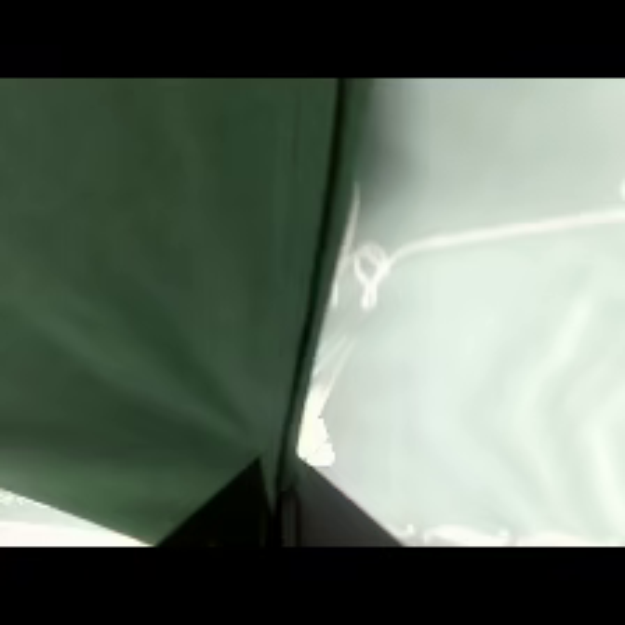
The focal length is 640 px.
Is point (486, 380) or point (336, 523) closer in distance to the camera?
point (336, 523)

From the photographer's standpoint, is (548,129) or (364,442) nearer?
(548,129)

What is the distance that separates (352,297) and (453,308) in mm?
34

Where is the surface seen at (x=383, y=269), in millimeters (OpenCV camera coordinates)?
(37, -26, 213)

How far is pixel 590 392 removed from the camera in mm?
202

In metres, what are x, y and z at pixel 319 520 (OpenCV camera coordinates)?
(0.011, 0.039, 0.144)

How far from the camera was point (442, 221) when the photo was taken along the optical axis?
7.70 inches

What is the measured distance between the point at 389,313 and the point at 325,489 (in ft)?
0.254

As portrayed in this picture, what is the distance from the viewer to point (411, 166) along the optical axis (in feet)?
0.629

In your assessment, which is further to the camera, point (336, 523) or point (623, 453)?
point (623, 453)

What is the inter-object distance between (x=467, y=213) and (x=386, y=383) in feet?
0.232

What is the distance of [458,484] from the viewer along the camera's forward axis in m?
0.241

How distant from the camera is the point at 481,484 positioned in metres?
0.237

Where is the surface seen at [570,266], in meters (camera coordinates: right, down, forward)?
(0.087, -0.023, 0.185)

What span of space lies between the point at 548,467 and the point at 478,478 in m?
0.025

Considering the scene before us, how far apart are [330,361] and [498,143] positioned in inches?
3.81

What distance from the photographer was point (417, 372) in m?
0.227

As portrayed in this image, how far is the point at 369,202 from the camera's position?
203mm

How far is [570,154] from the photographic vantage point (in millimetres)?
171

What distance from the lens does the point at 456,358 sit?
217mm
